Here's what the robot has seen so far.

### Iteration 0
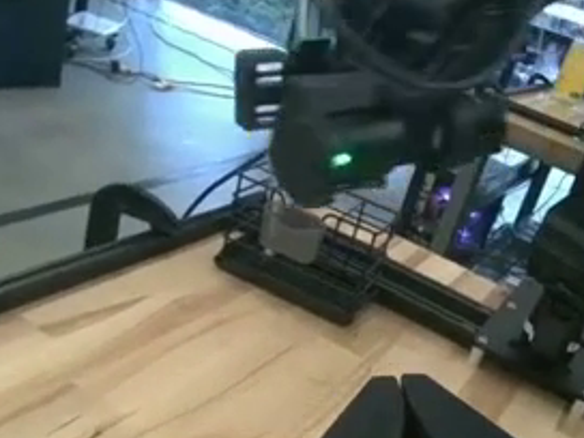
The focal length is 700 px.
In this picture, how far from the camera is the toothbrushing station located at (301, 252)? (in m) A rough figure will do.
0.6 m
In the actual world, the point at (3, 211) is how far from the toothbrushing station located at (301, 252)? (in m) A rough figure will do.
2.1 m

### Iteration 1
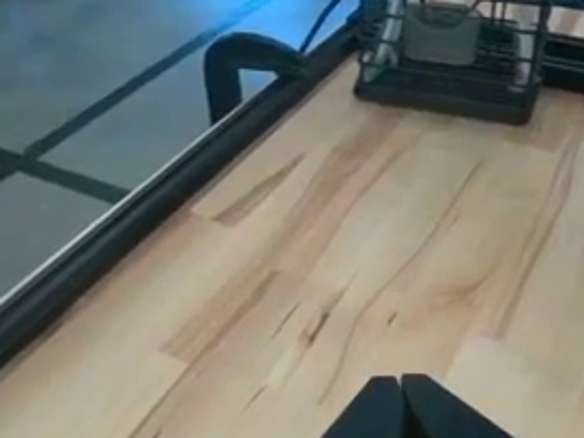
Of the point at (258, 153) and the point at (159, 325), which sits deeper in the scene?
the point at (258, 153)

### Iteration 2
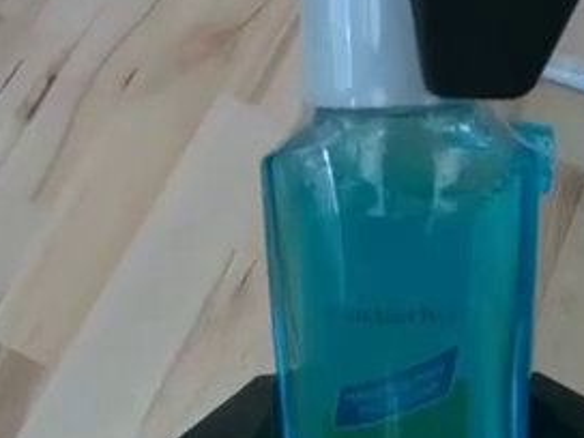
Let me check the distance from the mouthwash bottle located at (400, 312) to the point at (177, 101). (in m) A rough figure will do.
0.3 m
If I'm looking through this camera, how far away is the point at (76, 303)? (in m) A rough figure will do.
0.3 m
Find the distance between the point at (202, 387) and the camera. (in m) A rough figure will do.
0.3 m

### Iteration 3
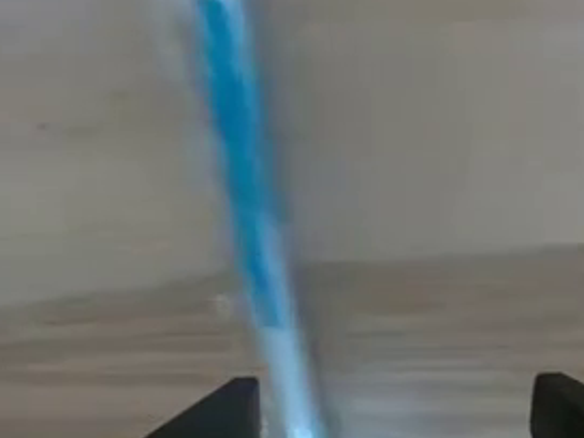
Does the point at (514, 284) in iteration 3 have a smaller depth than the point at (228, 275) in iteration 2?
yes

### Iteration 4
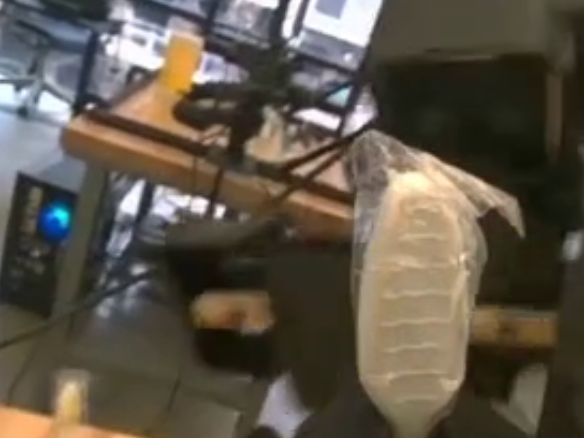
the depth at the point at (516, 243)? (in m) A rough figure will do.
0.2 m
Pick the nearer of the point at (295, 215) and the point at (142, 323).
the point at (295, 215)
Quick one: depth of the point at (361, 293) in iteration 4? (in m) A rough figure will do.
0.1 m
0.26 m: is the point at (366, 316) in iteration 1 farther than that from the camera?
yes
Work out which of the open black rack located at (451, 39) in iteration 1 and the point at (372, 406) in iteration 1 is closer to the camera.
the point at (372, 406) in iteration 1
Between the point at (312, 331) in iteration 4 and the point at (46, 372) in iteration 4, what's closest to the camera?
the point at (312, 331) in iteration 4
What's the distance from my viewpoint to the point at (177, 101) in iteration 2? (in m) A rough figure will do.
0.3 m
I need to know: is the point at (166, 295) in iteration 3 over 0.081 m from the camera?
yes
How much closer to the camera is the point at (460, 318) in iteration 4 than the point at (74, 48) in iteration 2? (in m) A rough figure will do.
0.3 m
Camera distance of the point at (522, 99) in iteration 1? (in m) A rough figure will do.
0.6 m
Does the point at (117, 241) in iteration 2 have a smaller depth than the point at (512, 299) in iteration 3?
no
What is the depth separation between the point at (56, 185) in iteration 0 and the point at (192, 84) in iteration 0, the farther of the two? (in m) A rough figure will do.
1.8 m
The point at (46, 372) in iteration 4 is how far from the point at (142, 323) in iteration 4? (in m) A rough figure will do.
0.5 m
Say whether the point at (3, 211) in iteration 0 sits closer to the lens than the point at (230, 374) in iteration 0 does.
no
